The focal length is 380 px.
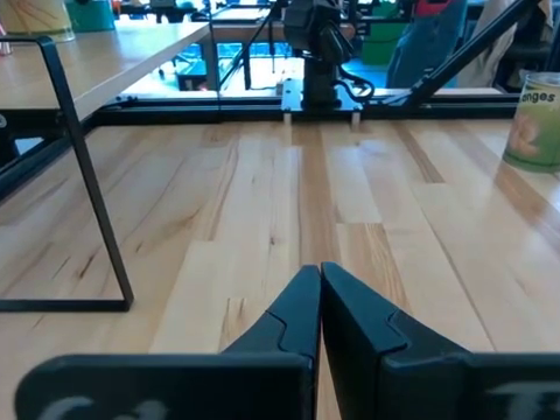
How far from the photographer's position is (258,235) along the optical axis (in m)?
0.34

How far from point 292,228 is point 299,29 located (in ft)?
1.07

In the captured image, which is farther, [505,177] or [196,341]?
[505,177]

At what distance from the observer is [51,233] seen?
0.35 m

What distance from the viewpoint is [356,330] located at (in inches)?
2.73

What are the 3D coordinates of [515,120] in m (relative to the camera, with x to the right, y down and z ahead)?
(0.277, -0.105, 0.441)

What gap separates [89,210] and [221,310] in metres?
0.21

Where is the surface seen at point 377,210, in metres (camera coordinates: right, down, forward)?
(0.097, 0.001, 0.375)

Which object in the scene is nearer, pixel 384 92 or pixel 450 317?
pixel 450 317

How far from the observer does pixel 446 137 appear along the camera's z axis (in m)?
0.53

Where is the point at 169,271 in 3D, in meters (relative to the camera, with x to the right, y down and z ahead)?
(-0.088, 0.049, 0.304)

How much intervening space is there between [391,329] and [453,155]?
18.56 inches

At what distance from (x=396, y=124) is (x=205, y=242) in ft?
1.26

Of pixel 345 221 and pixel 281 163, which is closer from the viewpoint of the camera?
pixel 345 221

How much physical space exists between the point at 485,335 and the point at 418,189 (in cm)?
19.8

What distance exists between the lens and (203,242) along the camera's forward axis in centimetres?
33.7

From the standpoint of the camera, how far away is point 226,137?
21.72 inches

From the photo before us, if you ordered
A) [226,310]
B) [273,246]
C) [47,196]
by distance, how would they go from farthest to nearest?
[47,196], [273,246], [226,310]

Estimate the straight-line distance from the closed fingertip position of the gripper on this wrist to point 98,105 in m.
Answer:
0.19

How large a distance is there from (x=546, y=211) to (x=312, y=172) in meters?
0.24

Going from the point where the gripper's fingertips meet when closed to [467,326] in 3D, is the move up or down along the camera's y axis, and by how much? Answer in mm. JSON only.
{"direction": "down", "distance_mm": 57}

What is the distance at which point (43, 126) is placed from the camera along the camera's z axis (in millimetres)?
197

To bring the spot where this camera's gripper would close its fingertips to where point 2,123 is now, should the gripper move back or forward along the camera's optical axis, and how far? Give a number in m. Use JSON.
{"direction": "forward", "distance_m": 0.088}

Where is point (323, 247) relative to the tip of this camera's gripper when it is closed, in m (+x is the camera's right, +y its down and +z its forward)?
(0.027, 0.012, 0.217)

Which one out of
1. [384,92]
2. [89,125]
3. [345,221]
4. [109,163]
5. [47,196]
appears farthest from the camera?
[384,92]

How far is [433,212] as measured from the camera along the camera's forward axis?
1.208 ft

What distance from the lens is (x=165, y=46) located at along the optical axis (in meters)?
0.36
